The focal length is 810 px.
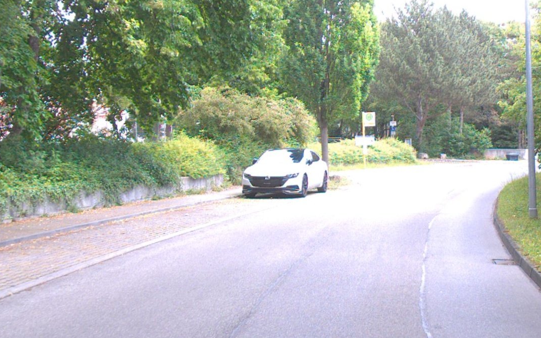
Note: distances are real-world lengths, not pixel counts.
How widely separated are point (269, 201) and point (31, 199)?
295 inches

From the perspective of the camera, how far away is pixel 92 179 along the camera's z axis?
19276mm

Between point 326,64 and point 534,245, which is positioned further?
point 326,64

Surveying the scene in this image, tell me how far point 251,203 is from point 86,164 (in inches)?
165

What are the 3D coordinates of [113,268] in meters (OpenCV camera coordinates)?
(-1.94, 1.18, 10.41)

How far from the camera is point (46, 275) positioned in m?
9.58

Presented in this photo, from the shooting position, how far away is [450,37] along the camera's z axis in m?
71.1

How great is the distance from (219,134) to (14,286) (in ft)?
73.0

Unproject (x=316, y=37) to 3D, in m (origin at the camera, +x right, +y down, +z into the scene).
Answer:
(1.69, -4.58, 29.59)

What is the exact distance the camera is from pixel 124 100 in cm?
2669

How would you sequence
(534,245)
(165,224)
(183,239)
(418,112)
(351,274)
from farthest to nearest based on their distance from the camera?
1. (418,112)
2. (165,224)
3. (183,239)
4. (534,245)
5. (351,274)

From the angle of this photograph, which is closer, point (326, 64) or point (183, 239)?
point (183, 239)

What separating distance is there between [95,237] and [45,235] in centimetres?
80

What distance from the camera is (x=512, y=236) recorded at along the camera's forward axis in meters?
13.1

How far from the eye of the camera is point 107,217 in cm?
1677

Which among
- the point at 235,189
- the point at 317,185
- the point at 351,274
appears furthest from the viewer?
the point at 235,189

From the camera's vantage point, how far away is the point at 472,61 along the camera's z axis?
240 ft

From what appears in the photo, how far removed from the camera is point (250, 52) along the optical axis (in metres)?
22.1

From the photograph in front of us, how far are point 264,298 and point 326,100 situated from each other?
22.5 meters

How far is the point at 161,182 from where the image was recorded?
74.2ft

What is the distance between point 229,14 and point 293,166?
15.0 feet

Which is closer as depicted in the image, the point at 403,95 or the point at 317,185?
the point at 317,185

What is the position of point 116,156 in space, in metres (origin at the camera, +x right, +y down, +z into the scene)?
(-3.91, -0.31, 21.22)
